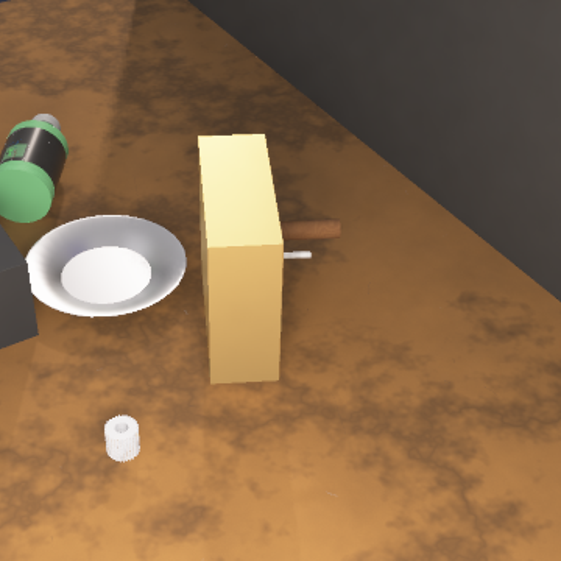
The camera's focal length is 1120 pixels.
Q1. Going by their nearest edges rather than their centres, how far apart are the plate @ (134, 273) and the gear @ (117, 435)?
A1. 120 mm.

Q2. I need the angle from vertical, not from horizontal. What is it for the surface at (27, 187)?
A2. 0°.

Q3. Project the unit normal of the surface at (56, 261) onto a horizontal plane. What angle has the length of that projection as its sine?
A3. 27°.

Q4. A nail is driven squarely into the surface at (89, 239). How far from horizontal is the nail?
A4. 64°.

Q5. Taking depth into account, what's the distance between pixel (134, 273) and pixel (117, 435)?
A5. 210 mm.

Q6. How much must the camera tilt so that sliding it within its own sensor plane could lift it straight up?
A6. 40°.

